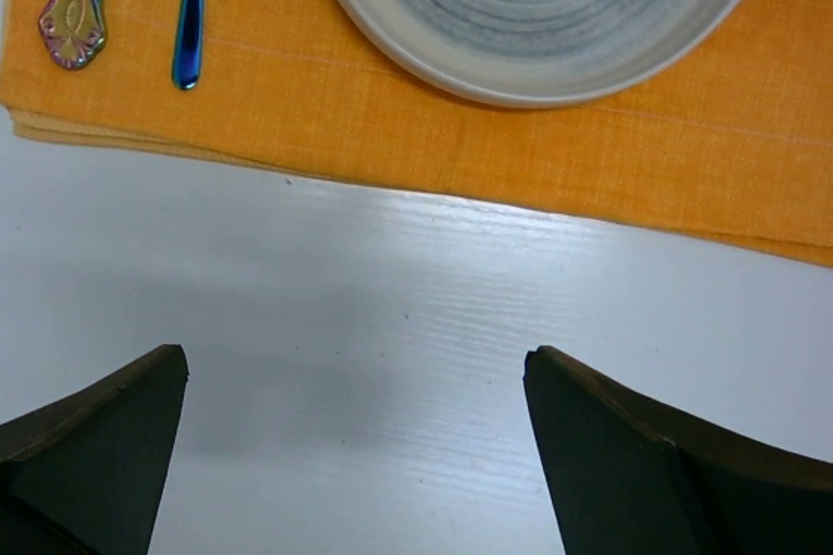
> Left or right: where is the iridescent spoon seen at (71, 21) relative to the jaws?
Left, as far as I can tell.
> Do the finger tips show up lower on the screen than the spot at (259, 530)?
No.
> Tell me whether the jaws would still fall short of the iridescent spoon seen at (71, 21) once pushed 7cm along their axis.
Yes
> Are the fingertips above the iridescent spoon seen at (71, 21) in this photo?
No.
